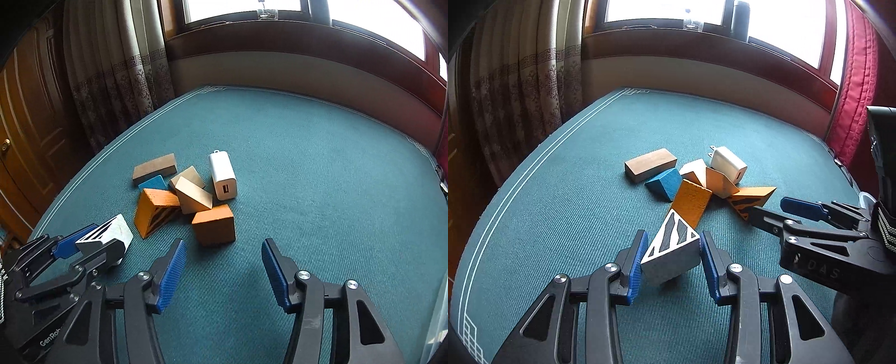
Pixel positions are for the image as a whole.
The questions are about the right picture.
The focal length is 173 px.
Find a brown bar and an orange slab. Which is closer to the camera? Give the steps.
Brown bar: at (650, 166), depth ≈ 19.5 cm
Orange slab: at (691, 203), depth ≈ 15.8 cm
Depths: 15.8 < 19.5
Closer: orange slab
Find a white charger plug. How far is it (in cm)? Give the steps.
Location: (728, 164)
Edge pixels: (712, 153), (744, 175)
Apparent span = √((744 - 712)² + (175 - 153)²) = 39 px
Real span ≈ 4.8 cm
Depth = focal length × real span / apparent span = 173 × 4.8 / 39 = 21.3 cm
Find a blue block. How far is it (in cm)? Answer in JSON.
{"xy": [664, 183], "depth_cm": 17.6}
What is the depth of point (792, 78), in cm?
41.4
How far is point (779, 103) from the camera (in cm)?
49.2
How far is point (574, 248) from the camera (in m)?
0.13
